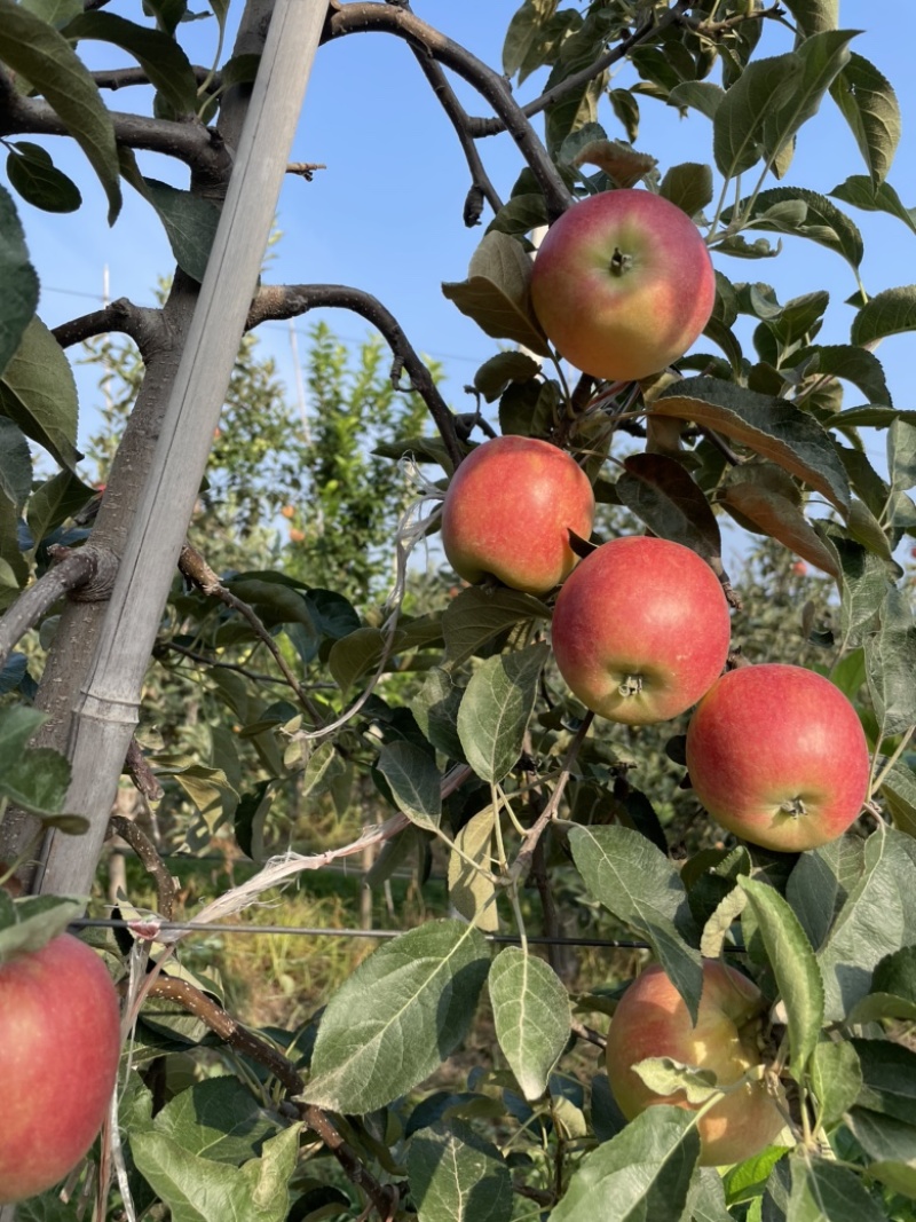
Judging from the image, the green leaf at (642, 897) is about 84 mm long.
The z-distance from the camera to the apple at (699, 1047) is 669 mm.
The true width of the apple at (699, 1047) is 73 mm.
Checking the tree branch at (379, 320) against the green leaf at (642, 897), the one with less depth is the green leaf.
